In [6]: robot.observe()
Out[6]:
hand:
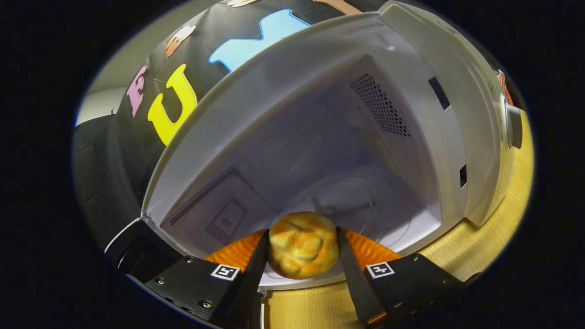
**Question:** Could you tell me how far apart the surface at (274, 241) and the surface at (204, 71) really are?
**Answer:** 57.6cm

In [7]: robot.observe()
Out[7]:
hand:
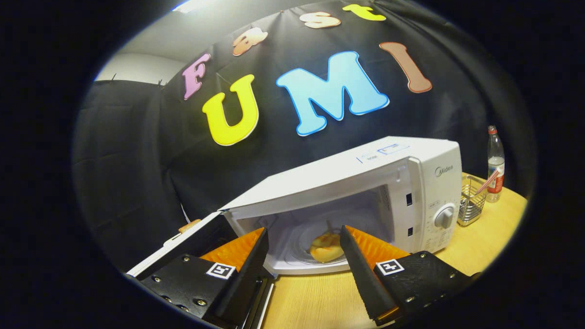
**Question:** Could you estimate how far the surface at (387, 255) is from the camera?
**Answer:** 7.7cm

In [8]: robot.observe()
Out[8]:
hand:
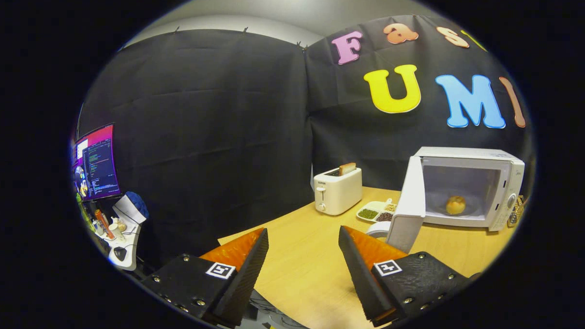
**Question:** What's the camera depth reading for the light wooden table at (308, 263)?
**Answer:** 30.4cm

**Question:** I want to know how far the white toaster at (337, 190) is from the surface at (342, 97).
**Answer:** 67.1cm

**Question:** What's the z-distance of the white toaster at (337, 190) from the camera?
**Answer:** 50.9cm

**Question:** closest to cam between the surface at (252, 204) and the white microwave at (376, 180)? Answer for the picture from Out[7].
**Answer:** the white microwave at (376, 180)

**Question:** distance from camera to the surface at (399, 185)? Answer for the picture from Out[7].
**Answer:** 14.2cm

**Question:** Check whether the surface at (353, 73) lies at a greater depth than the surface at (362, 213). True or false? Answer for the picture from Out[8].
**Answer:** true

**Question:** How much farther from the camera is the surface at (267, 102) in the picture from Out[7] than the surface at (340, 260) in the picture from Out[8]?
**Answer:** 27.1cm

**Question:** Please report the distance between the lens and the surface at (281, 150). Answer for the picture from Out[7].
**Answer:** 58.2cm

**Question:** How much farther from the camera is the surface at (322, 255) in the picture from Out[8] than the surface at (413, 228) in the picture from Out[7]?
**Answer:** 18.4cm

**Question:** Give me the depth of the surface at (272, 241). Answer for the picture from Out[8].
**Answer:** 41.9cm

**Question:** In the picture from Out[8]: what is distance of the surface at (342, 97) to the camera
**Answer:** 84.1cm

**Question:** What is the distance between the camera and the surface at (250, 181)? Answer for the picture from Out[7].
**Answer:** 63.3cm

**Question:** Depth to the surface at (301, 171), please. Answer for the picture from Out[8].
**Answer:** 100.5cm

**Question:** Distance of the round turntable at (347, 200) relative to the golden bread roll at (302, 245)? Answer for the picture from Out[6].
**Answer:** 12.1cm

